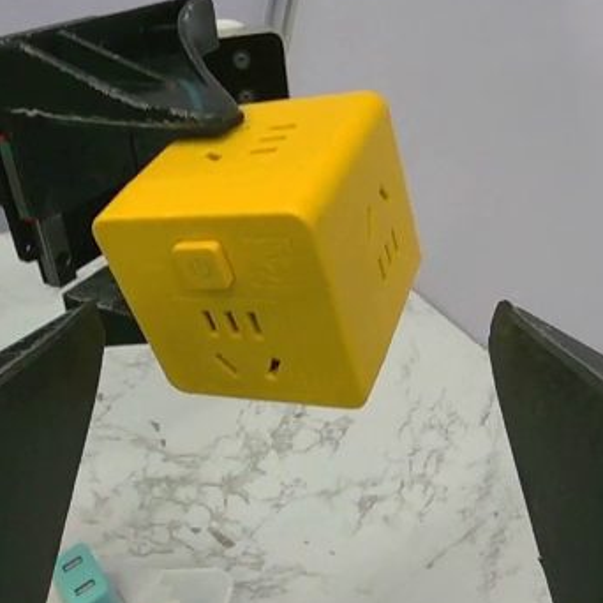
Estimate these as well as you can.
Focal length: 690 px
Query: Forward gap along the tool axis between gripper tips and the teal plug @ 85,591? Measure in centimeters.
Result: ~2.6 centimeters
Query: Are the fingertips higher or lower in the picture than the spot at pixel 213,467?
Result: higher
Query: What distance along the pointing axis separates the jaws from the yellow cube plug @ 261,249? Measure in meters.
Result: ~0.012 meters
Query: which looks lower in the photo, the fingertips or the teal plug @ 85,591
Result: the teal plug @ 85,591
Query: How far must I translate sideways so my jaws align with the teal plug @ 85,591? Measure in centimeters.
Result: left 13.4 centimeters
